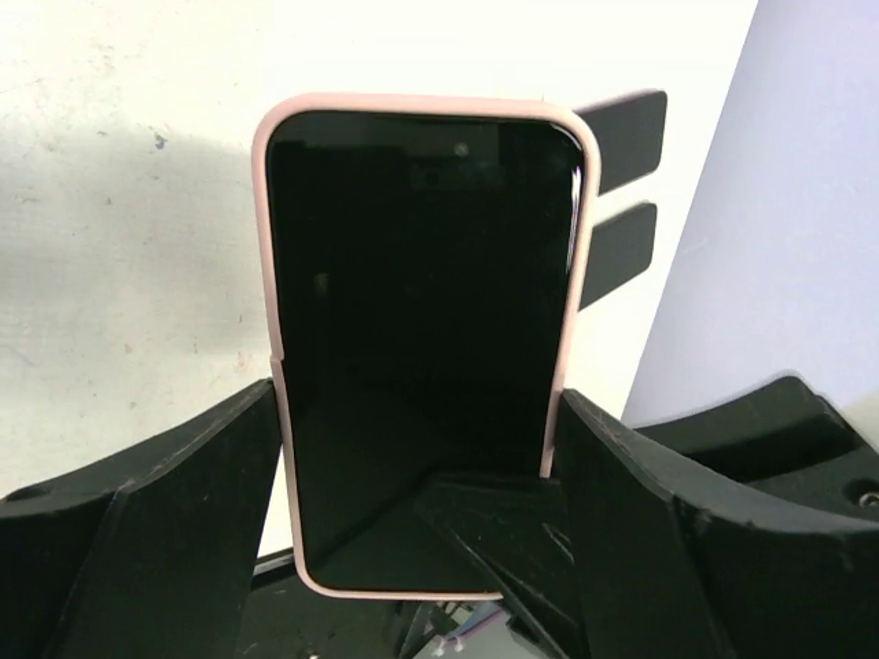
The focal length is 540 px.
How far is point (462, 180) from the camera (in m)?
0.121
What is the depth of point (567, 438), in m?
0.132
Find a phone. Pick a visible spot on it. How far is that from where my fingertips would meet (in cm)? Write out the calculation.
Where the fingertips would meet: pixel (418, 398), depth ≈ 14.9 cm
Phone: pixel (426, 223), depth ≈ 12.5 cm
Forward = object depth − fingertip depth = 12.5 − 14.9 = -2.4 cm
Right of the fingertips ≈ 0.3 cm
Down from the fingertips ≈ -4.3 cm
Straight-line distance = √(forward² + right² + down²) = √((-2.4)² + 0.3² + (-4.3)²) = 4.9 cm
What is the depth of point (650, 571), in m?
0.081
